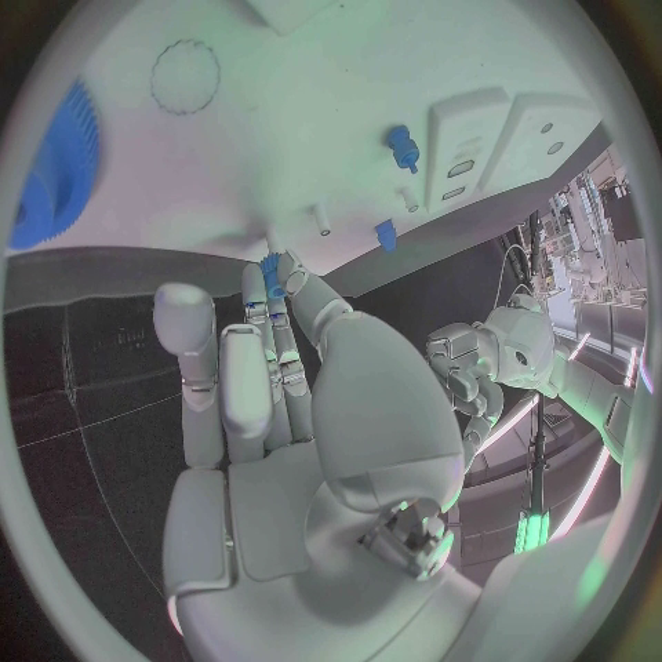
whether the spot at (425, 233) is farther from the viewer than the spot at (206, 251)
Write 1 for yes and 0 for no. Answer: 1
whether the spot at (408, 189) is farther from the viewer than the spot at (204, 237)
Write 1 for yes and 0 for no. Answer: 1
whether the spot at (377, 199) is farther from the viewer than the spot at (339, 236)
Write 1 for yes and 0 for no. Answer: 0
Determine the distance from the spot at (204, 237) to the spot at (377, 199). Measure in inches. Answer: 5.4
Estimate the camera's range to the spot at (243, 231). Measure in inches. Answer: 4.7
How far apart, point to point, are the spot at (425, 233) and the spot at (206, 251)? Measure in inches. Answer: 11.7
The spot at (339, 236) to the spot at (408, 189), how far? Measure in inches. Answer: 3.2
